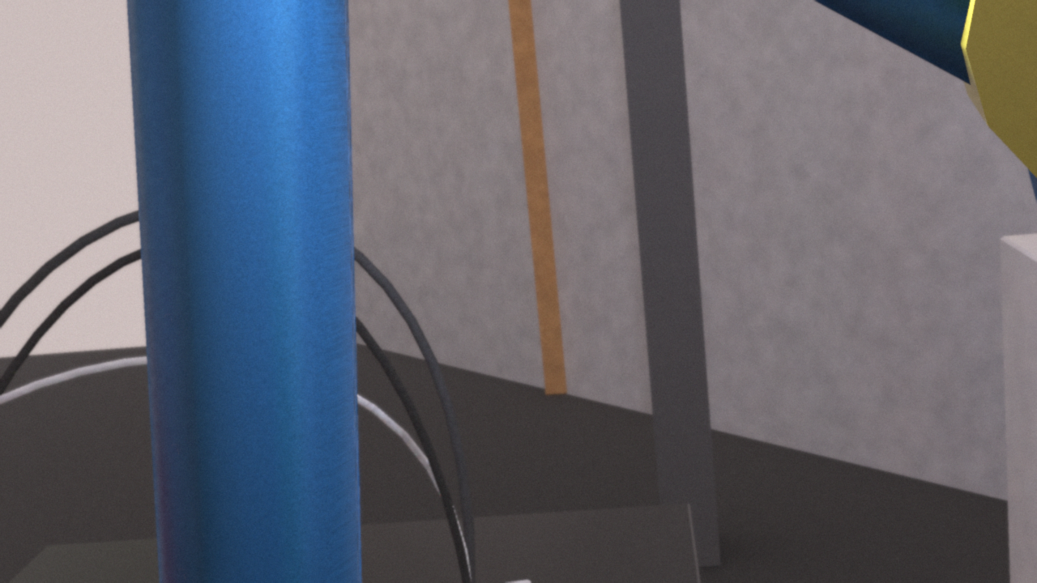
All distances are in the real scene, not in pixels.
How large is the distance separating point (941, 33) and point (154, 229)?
0.287 metres

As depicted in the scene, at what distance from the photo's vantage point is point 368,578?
1.101 meters

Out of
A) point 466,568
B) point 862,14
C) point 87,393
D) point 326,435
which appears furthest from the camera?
point 87,393

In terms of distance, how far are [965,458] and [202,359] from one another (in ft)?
9.068

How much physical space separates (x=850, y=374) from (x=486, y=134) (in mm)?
1432

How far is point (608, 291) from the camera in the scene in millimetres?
3887

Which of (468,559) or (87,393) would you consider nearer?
(468,559)

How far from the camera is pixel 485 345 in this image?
441.5 cm

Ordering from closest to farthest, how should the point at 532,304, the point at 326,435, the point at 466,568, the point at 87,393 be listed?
the point at 326,435 → the point at 466,568 → the point at 532,304 → the point at 87,393

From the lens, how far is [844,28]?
121.18 inches

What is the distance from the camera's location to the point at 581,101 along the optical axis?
3.823 meters

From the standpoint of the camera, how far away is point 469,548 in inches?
36.62

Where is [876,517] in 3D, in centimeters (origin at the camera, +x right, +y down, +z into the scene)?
(74.9, 47.4, 295.7)

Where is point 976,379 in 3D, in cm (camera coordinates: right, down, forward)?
(96.8, 18.6, 298.4)

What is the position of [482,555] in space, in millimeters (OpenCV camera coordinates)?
(-29, 210, 1126)

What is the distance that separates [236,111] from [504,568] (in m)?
0.659

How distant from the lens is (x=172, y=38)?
50.1 centimetres

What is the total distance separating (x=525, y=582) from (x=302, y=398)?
44.9 centimetres

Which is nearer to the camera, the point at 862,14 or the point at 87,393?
the point at 862,14

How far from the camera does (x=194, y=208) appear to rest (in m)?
0.513

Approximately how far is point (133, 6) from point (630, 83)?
2.135 meters

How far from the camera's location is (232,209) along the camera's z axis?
51.1 centimetres
